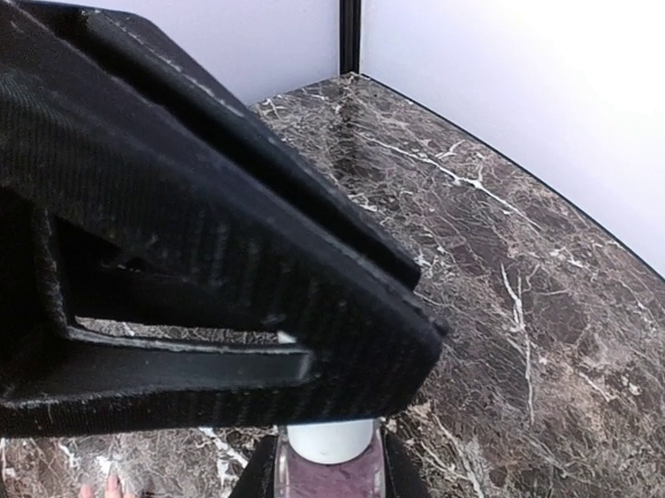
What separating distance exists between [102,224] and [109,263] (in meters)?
0.041

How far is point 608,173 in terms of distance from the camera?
1.388ft

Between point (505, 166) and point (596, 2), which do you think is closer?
point (596, 2)

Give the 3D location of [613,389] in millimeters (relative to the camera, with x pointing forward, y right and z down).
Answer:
(292, 267, 132)

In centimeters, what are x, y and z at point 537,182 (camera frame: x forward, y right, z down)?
(48.7, 28.1, -9.2)

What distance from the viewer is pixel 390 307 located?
0.047 meters

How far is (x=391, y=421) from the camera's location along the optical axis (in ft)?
0.947

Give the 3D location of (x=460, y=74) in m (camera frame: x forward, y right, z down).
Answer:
(0.551, 0.199, -0.271)

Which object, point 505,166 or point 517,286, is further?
point 505,166

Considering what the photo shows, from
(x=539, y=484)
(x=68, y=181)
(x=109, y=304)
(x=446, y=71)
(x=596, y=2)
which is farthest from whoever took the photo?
(x=446, y=71)

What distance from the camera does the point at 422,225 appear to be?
0.428 m

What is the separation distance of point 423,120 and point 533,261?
29.4 centimetres

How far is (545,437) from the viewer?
271 mm

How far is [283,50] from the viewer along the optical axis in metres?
0.648

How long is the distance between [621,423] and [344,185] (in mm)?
400

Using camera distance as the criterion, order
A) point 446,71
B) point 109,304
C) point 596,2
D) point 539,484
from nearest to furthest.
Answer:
point 109,304
point 539,484
point 596,2
point 446,71

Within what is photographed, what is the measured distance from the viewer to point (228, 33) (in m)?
0.562

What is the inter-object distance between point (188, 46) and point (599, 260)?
0.648 metres

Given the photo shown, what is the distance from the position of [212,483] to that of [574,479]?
290 mm

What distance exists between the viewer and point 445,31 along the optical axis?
1.745ft

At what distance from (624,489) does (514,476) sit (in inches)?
4.42

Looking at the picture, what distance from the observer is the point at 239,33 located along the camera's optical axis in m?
0.576
